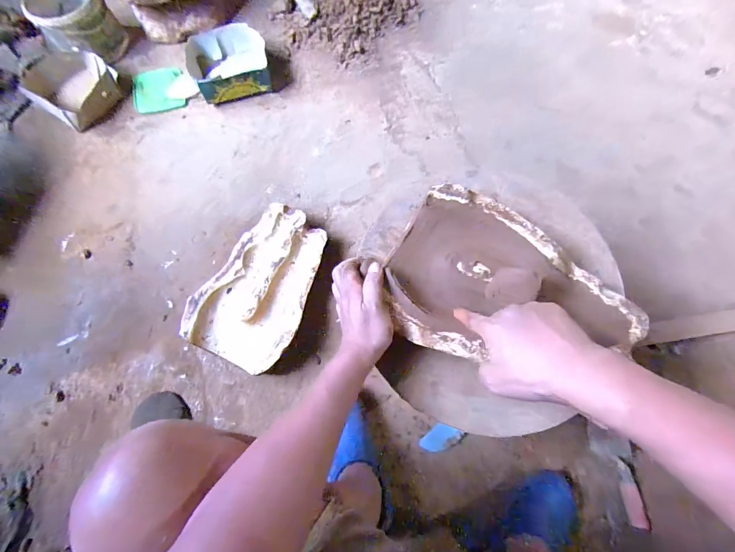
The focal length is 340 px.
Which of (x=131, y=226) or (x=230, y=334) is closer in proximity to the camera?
(x=230, y=334)

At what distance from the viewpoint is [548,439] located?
2.330 ft

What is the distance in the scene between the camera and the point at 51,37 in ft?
2.724

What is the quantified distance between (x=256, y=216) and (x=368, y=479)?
643 millimetres

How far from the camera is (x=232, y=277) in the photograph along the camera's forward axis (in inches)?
29.12

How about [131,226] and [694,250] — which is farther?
[694,250]

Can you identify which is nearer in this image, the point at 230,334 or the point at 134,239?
the point at 230,334

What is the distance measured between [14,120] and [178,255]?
2.034ft

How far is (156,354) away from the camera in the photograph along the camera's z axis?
0.728 meters

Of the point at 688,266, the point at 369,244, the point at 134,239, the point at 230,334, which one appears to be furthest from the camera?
the point at 688,266

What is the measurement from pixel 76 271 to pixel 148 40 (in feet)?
2.226

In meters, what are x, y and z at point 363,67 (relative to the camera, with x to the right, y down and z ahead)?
(-0.011, -0.589, 0.956)

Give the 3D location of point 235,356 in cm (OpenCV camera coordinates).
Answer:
(-26.9, 16.4, 68.6)

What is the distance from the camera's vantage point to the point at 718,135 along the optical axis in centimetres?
98.2

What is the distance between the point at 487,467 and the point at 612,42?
1.304 meters

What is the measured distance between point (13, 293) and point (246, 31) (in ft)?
2.762

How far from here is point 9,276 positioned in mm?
767

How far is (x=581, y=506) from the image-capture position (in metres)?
0.667

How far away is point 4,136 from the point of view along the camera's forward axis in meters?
0.868

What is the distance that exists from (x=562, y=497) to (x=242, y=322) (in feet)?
2.420

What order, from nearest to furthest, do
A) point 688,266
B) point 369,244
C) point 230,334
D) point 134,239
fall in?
point 369,244 < point 230,334 < point 134,239 < point 688,266

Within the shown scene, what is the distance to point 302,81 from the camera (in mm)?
949

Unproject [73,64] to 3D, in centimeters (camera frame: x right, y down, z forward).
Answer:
(-75.2, -54.2, 86.4)
